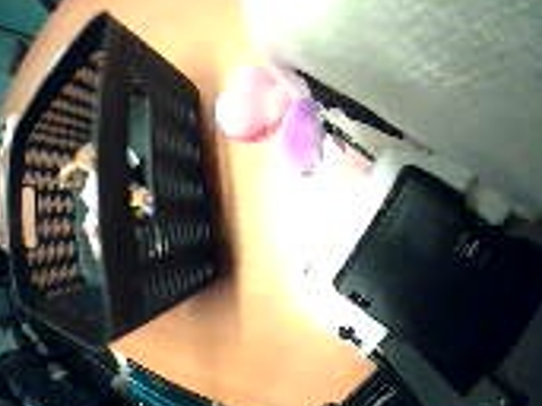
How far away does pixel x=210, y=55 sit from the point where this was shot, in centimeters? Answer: 26.8 centimeters
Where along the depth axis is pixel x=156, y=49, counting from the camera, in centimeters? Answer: 31.1 centimeters
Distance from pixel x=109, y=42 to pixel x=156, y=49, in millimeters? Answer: 218 millimeters
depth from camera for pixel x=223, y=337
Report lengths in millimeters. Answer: 249 millimeters
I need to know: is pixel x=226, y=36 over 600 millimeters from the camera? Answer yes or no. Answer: No
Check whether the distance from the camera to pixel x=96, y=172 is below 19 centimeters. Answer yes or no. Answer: Yes
